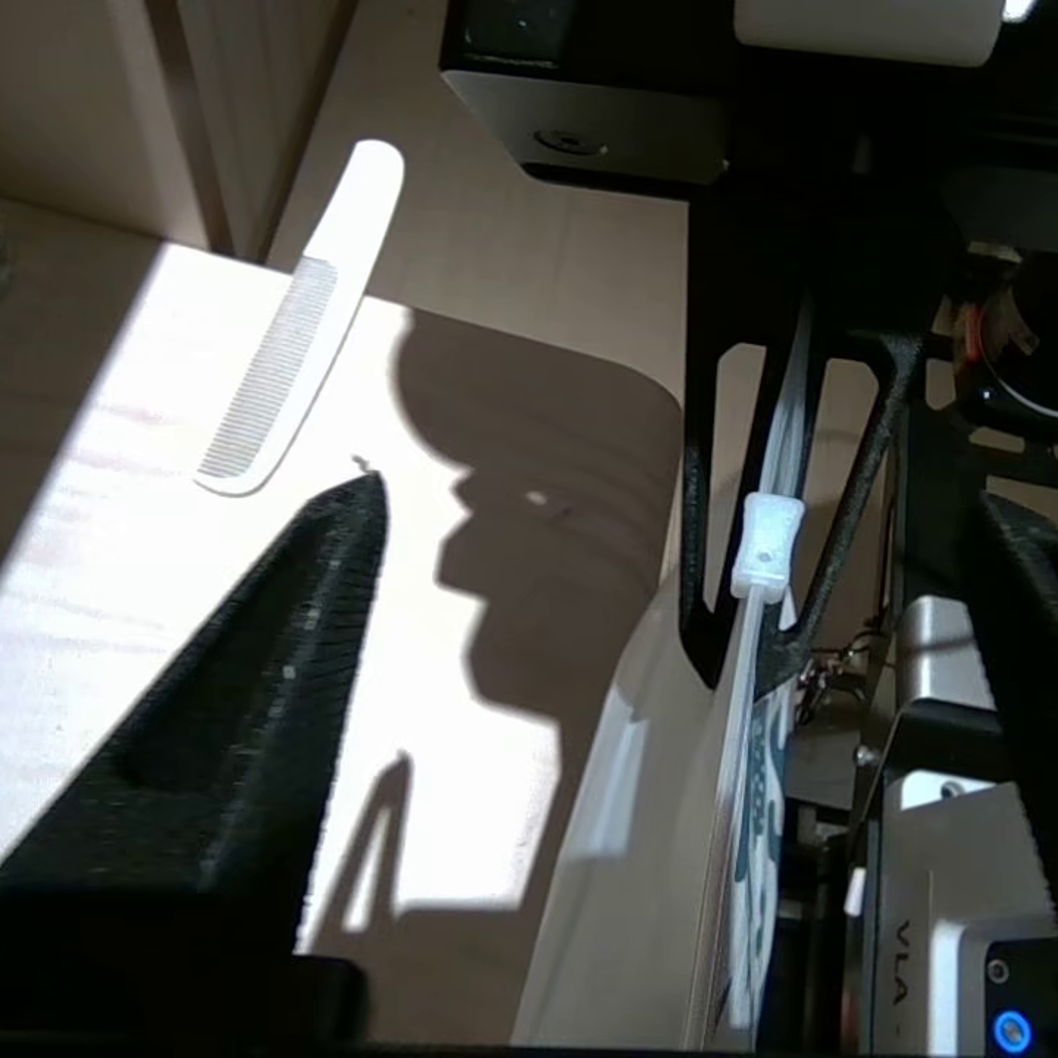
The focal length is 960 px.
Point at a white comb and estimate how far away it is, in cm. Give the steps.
Location: (296, 332)
Opposite edges: (278, 307), (346, 340)
Span in pixels = √((346 - 278)² + (340 - 307)²) = 76 px
Actual span ≈ 2.8 cm
Distance from the camera = focal length · actual span / span in pixels = 960 · 2.8 / 76 = 35.4 cm
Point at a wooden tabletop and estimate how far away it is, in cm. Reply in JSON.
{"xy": [24, 617], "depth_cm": 29.3}
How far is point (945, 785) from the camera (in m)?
0.43
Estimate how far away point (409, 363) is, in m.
0.35
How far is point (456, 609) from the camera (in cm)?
32.0
